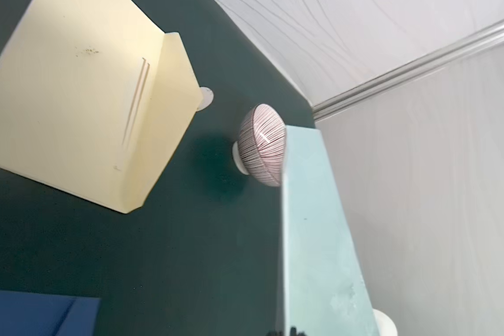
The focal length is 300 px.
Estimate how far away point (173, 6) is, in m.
0.39
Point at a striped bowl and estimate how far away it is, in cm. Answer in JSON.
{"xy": [268, 140], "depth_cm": 45.9}
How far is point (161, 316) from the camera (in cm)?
25.2
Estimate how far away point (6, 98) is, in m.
0.20
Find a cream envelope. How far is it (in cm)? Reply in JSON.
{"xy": [88, 99], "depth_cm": 24.8}
